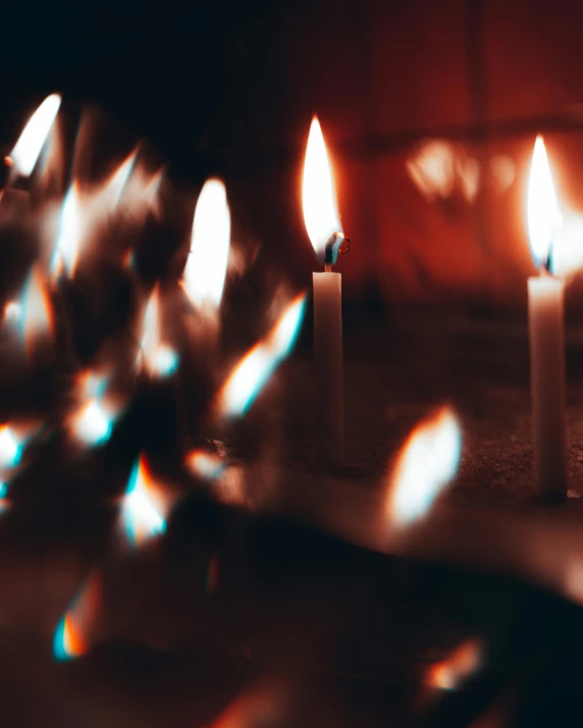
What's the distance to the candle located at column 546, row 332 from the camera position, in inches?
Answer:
~13 inches
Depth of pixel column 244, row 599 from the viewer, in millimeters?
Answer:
~323 millimeters
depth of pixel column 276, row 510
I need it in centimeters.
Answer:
~35 centimeters
